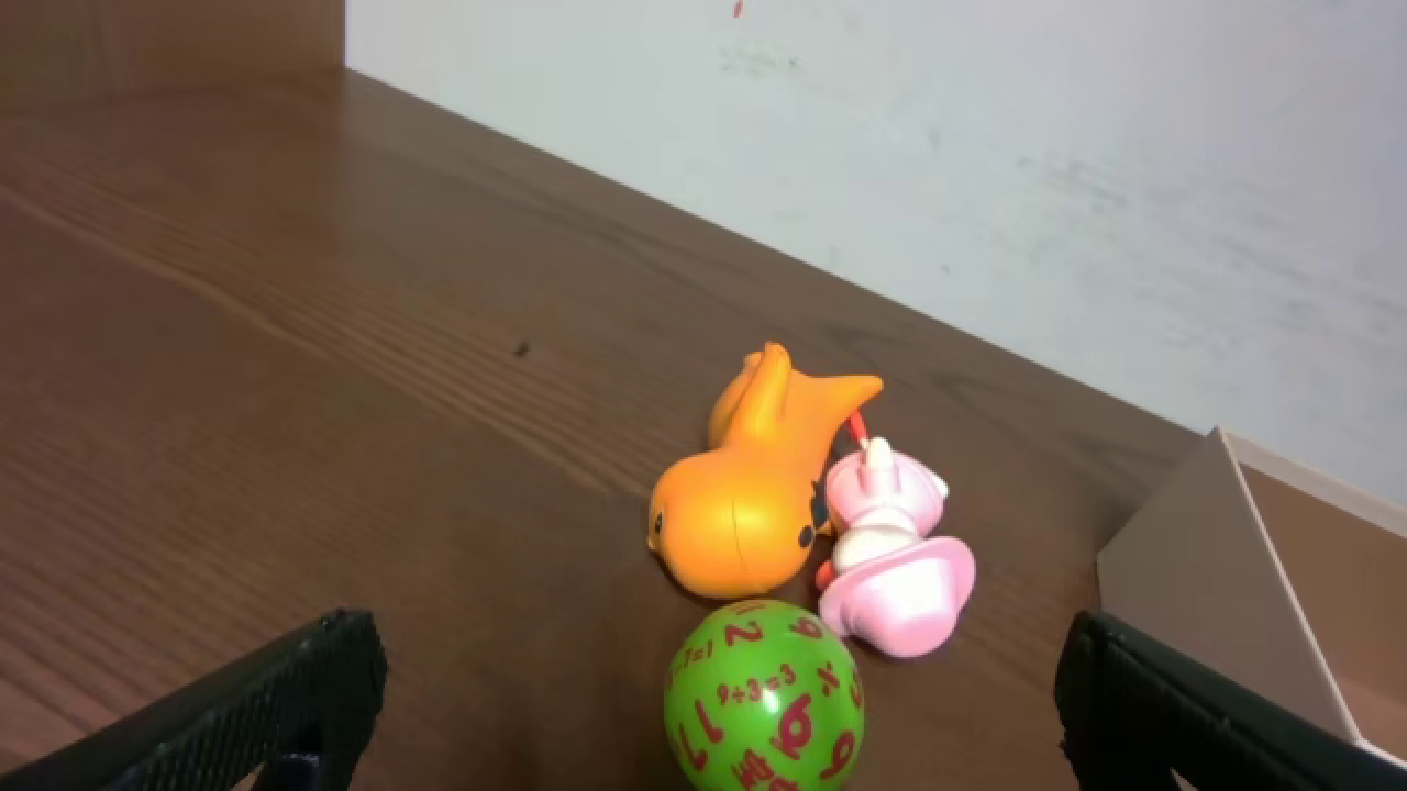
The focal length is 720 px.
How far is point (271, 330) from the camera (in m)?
0.36
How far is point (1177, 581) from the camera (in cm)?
32.8
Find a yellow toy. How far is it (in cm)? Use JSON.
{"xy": [735, 528], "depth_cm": 27.5}
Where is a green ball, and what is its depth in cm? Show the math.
Position in the image: (763, 695)
Edges: (667, 695), (862, 695)
Span in the image = 862 − 667 = 195 px
True span ≈ 6.2 cm
Distance from the camera = focal length × true span ÷ span in the image = 720 × 6.2 ÷ 195 = 22.9 cm
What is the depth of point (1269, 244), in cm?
50.7
